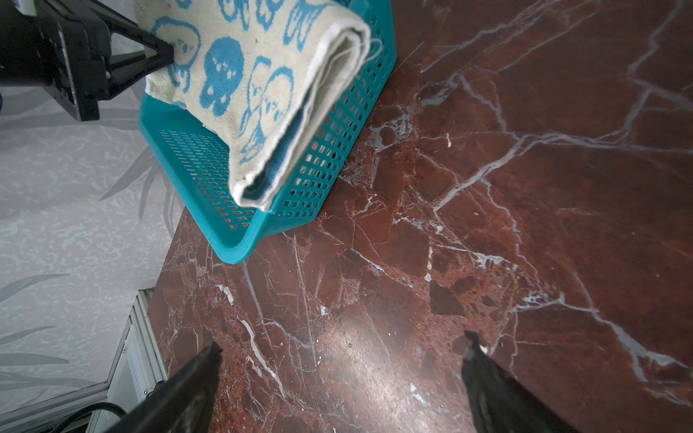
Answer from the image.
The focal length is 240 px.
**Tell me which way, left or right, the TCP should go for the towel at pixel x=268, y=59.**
left

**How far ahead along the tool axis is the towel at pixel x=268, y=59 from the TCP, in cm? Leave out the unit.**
15.7

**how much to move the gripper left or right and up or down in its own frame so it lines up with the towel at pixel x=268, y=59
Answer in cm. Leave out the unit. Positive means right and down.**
(-5.0, -10.5)

